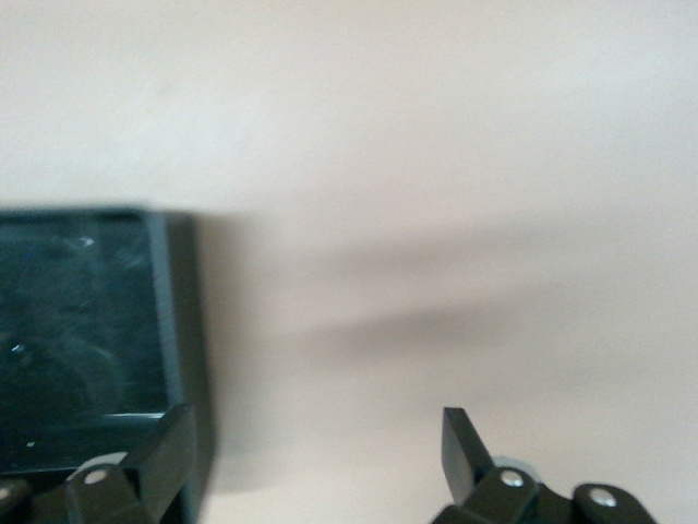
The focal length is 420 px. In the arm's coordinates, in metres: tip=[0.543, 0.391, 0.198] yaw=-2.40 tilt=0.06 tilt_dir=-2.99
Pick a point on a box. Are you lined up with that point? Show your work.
Box: pixel (180, 316)
Where the gripper would land: (324, 302)
Error right in the picture ≈ -0.095 m
Error up in the picture ≈ 0.009 m (as if seen from straight overhead; perspective puts the point's pixel below the landing spot)
Picture right, in the arm's axes = (cos(yaw), sin(yaw)) = (cos(-2.40), sin(-2.40)) = (-0.737, -0.675)
Picture up, in the arm's axes = (-sin(yaw), cos(yaw)) = (0.675, -0.737)
Move = error right × picture right + error up × picture up = -0.095 × (-0.737, -0.675) + 0.009 × (0.675, -0.737) = (0.076, 0.057) m
New position = tip + move = (0.543, 0.391) + (0.076, 0.057) = (0.619, 0.448) m
Distance to move = √(0.076² + 0.057²) = 0.095 m
Lined up (within 0.02 m)? 0.095 ≥ 0.02, so no
